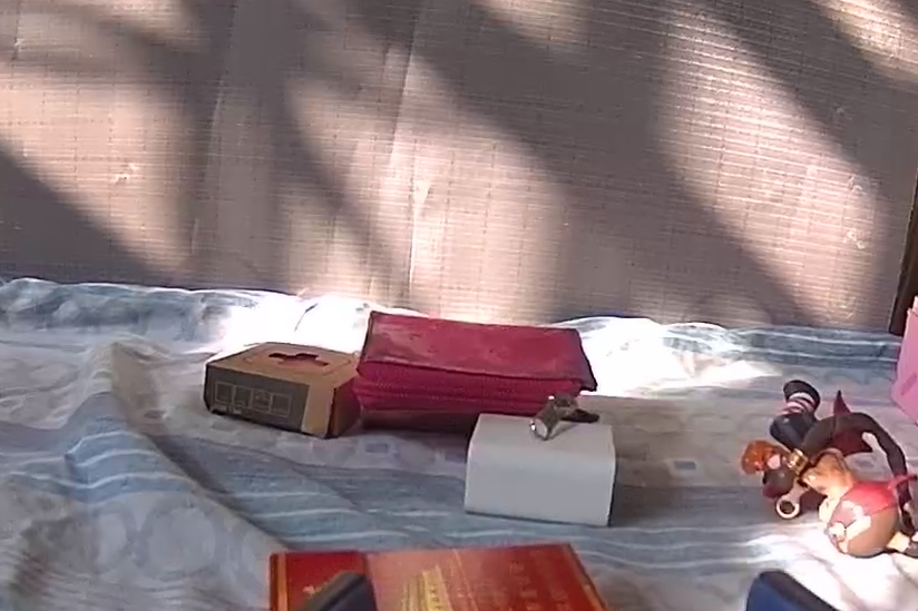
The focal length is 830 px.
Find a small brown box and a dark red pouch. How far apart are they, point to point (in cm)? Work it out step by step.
Small brown box: pixel (302, 390), depth ≈ 34.3 cm
Dark red pouch: pixel (419, 365), depth ≈ 32.5 cm
Offset in the image plane ≈ 5.6 cm
Depth offset = 34.3 − 32.5 = 1.8 cm
Total distance = √(offset in the image plane² + depth offset²) = √(5.6² + 1.8²) = 5.9 cm
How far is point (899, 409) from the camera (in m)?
0.508
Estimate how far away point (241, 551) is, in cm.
23.6
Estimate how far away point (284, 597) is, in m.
0.196
